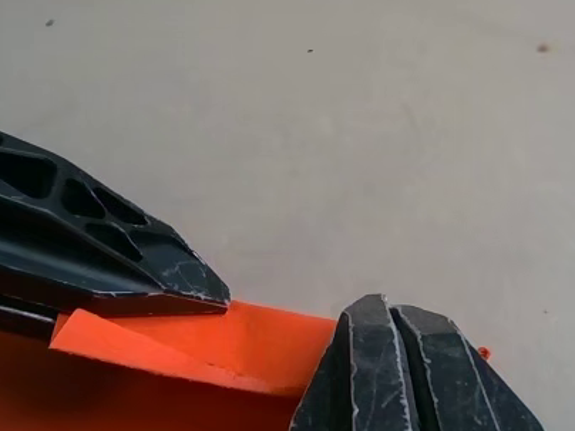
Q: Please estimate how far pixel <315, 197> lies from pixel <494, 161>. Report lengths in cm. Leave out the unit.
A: 4.8
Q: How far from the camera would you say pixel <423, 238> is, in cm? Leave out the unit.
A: 12.8
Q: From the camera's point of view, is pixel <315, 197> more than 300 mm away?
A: No
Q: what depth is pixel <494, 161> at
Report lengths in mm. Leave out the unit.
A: 141
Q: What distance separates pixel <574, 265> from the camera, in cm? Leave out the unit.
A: 11.4
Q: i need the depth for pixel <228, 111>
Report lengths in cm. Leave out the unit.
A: 17.8
